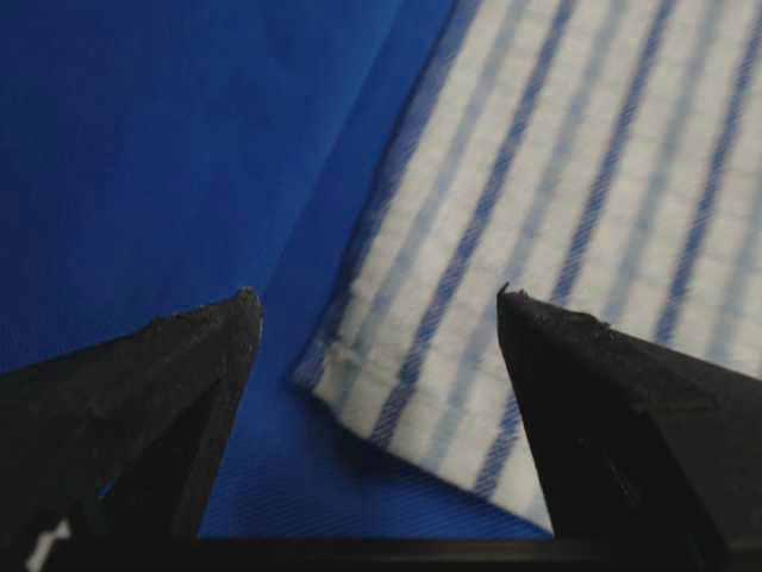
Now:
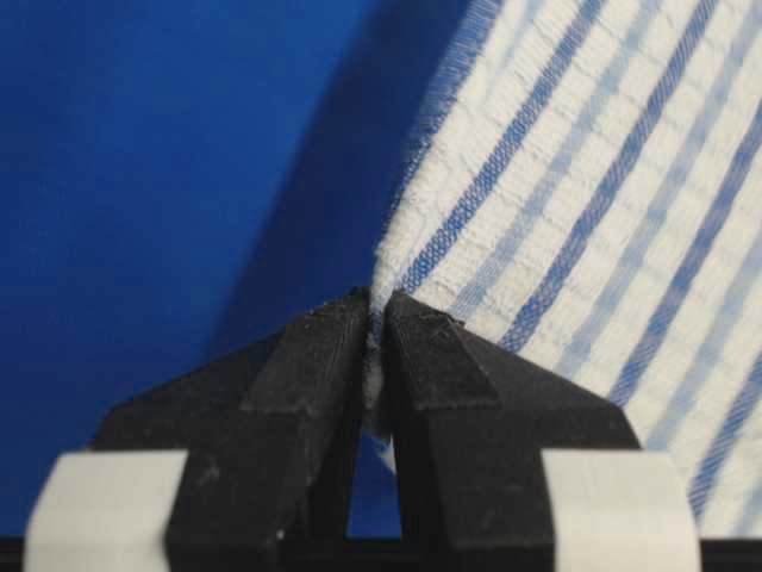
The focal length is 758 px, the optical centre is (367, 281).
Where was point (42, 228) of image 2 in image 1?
out of view
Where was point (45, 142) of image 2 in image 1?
out of view
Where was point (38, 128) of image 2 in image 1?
out of view
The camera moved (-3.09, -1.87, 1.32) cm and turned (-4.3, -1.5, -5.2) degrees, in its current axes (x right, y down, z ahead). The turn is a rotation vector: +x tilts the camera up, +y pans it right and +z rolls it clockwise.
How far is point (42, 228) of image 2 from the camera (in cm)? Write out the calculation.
Same point in image 1: out of view, so can't triangulate
Depth ~ 19.6 cm
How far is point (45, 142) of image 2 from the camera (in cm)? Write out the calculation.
Same point in image 1: out of view, so can't triangulate
Depth ~ 20.2 cm
